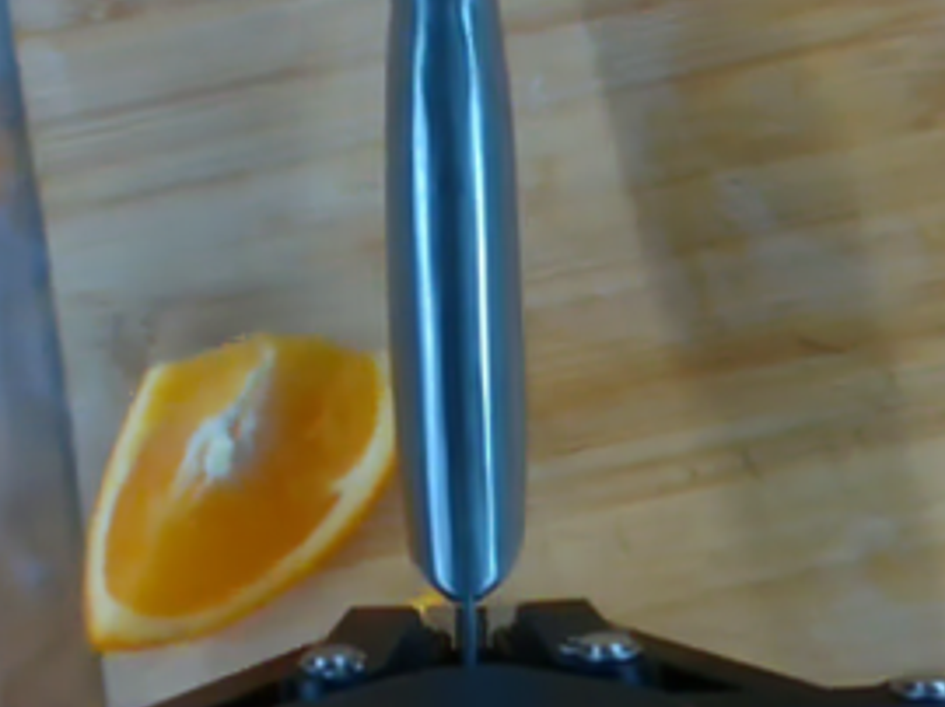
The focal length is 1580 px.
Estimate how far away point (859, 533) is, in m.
0.310
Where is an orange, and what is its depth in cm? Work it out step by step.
Position in the image: (246, 470)
Opposite edges: (99, 493), (376, 493)
Size in the image = 376 - 99 = 277 px
Real size: about 5.1 cm
Depth = focal length * real size / size in the image = 1580 * 5.1 / 277 = 29.1 cm
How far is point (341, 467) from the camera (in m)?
0.292
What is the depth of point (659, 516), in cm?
31.1
